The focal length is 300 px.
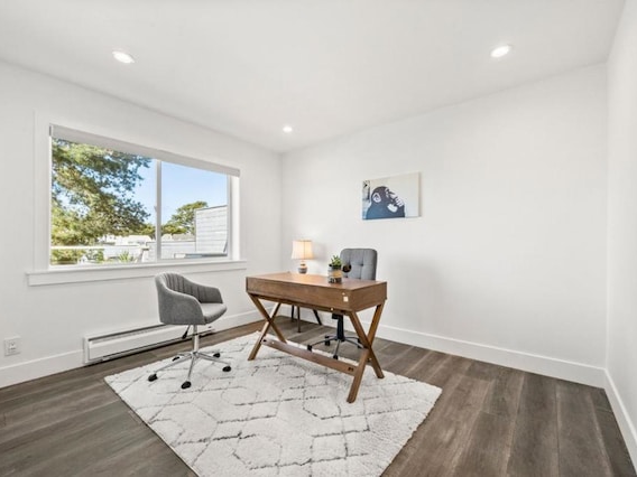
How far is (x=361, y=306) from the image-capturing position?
220 centimetres

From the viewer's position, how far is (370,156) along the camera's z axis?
12.1 feet

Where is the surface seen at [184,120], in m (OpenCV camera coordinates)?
(-1.58, -1.39, 3.49)

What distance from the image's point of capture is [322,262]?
163 inches

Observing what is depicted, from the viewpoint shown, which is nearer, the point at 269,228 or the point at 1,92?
the point at 1,92

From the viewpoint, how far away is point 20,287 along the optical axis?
2445mm

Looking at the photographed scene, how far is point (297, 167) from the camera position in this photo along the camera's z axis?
4.50m

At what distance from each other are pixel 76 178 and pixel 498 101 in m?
4.08

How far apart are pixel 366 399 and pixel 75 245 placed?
294 cm

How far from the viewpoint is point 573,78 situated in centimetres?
245

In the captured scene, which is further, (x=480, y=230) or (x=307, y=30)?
(x=480, y=230)

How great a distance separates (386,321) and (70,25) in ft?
12.4

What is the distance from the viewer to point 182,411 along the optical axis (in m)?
1.98

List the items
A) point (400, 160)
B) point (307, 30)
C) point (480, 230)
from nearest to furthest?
1. point (307, 30)
2. point (480, 230)
3. point (400, 160)

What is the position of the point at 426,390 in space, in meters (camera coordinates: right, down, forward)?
(0.83, 1.16, 2.26)

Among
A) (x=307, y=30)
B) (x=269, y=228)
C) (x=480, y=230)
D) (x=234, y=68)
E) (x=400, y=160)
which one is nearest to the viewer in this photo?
(x=307, y=30)

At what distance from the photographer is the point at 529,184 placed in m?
2.64

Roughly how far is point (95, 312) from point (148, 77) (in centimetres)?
223

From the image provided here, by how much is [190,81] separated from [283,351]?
2.56 meters

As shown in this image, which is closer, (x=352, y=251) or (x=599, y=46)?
(x=599, y=46)

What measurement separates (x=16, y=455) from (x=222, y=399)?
109cm

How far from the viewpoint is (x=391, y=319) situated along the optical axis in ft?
11.4

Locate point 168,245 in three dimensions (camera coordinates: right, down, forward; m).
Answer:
(-1.75, 0.09, 3.47)
